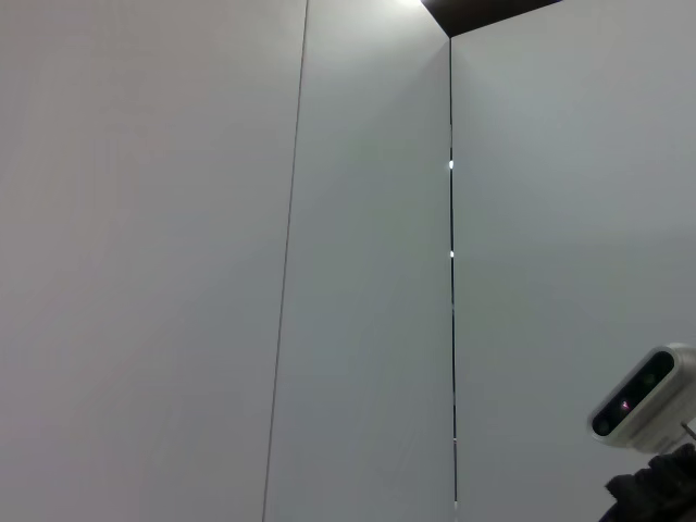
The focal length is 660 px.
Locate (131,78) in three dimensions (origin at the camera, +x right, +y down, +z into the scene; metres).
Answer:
(-0.174, -0.154, 0.555)

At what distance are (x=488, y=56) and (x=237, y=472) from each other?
82.7cm

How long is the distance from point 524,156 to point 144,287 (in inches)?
27.18

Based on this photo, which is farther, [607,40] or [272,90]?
[607,40]

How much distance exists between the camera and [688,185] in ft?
2.890

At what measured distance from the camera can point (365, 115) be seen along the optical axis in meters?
0.890

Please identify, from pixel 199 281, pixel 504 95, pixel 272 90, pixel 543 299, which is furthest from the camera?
pixel 504 95

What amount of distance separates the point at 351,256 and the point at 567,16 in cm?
57.3

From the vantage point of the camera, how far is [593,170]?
95.9 centimetres

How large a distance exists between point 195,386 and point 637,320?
0.596 m

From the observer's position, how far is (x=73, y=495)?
1.489ft

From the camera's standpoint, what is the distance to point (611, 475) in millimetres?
836

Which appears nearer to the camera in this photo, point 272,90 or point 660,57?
point 272,90

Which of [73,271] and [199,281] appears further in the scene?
[199,281]

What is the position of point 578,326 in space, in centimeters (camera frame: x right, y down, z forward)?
(32.3, 8.6, 90.9)

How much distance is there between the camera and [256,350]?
2.071 ft

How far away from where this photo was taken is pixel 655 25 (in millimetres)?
968

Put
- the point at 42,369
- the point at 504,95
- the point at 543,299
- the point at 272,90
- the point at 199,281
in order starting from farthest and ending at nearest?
the point at 504,95
the point at 543,299
the point at 272,90
the point at 199,281
the point at 42,369

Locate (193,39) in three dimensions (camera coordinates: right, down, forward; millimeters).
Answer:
(-139, -211, 626)

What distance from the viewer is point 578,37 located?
3.394 feet

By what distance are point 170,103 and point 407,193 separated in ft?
1.463

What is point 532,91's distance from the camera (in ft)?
3.453

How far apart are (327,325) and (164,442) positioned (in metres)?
0.256
